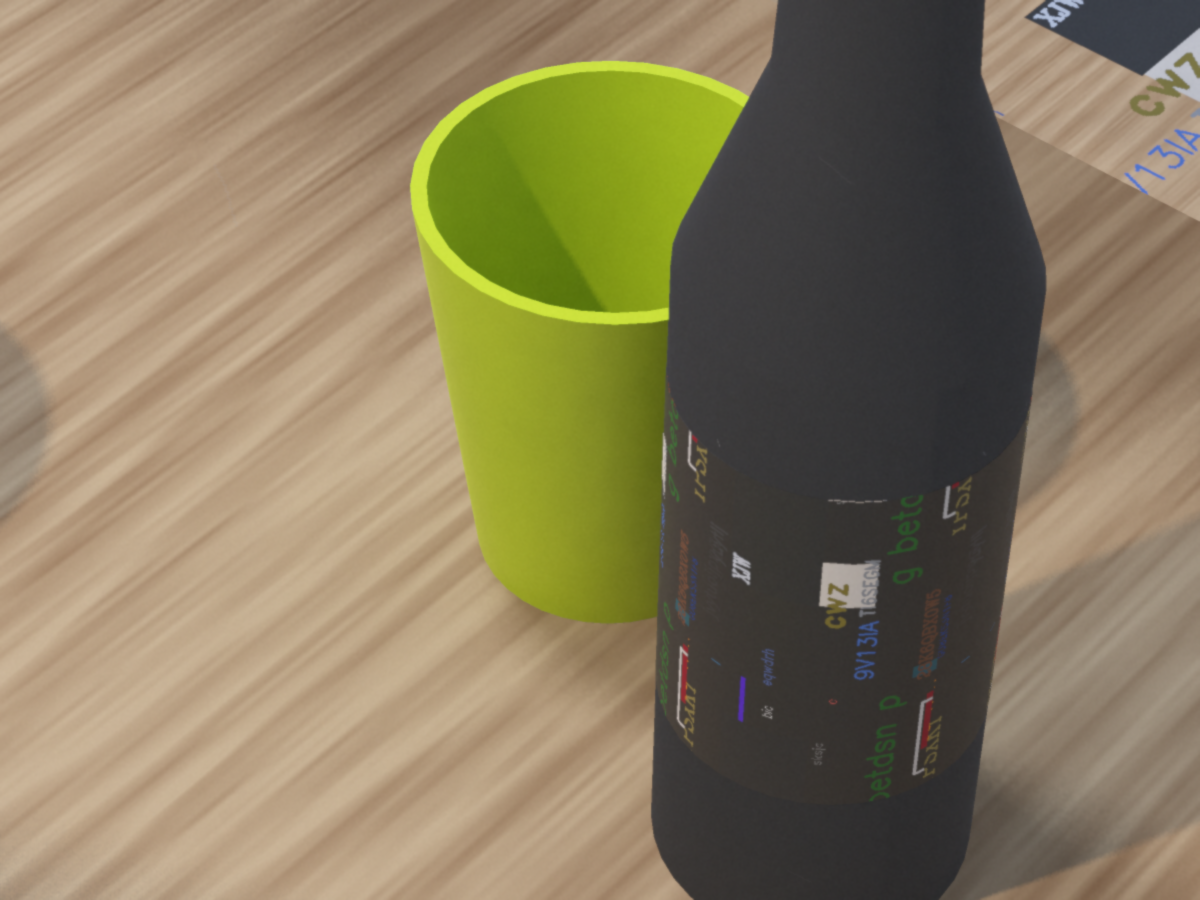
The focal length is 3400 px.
The estimated depth of pixel [925, 868] from the camera is sixty-one centimetres.
Pixel [190, 794] sits sixty-four centimetres from the camera.
From where the picture was taken, the cup near [556, 380] is about sixty-two centimetres away.
Between pixel [928, 55] and pixel [1064, 493], the one that lies farther from the camera is pixel [1064, 493].
Relative to the camera, pixel [551, 121] sits at a depth of sixty-six centimetres.
The distance separating pixel [1025, 763] and the cup near [556, 380] is roughly twelve centimetres.
Looking through the camera, pixel [1025, 763] is about sixty-five centimetres away.
